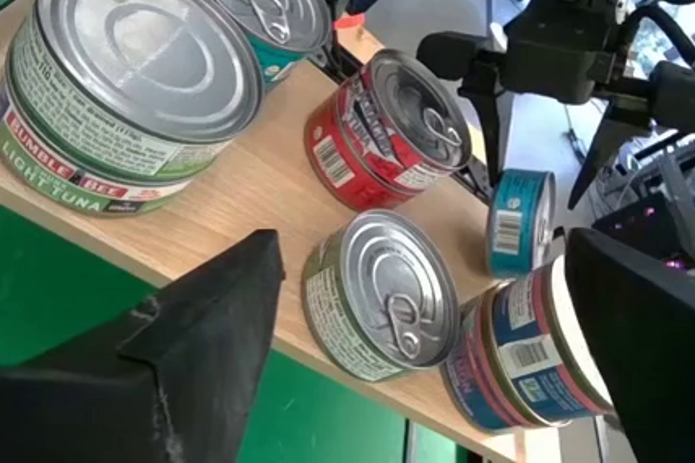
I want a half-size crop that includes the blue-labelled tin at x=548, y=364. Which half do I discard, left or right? left
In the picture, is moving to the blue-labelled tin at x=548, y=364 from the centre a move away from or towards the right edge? towards
